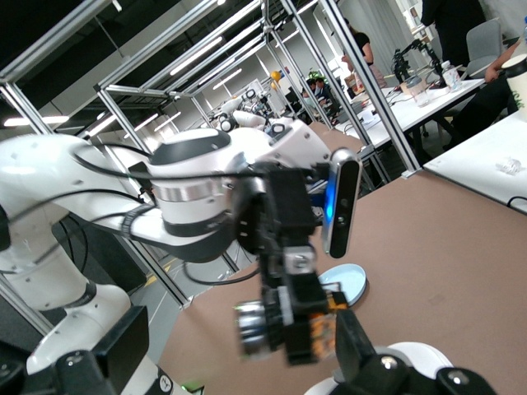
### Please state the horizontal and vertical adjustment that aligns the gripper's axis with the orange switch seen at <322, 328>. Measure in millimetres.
Right: 60 millimetres / down: 64 millimetres.

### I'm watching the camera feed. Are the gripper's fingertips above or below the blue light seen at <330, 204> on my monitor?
Below.

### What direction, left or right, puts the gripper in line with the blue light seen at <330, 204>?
Right.

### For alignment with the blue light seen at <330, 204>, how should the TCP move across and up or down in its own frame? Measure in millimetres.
Right: 81 millimetres / up: 33 millimetres.

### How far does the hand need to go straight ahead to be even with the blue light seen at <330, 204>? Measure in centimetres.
~17.8 centimetres.

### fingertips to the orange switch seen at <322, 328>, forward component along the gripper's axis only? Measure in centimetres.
~10.1 centimetres.

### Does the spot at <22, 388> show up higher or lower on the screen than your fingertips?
Lower.

